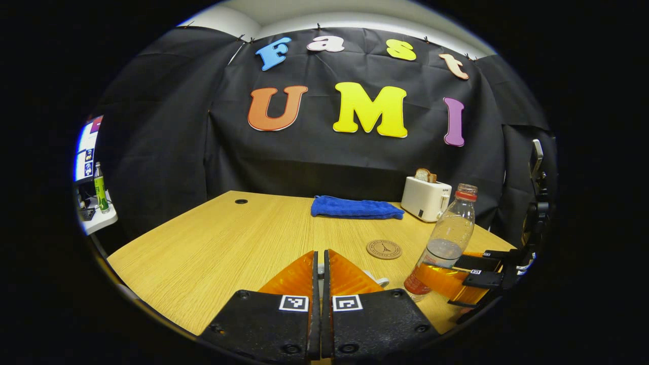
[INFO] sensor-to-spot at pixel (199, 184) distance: 69.1 cm
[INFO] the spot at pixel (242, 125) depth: 70.8 cm
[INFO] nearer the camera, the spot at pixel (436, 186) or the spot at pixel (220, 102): The spot at pixel (436, 186)
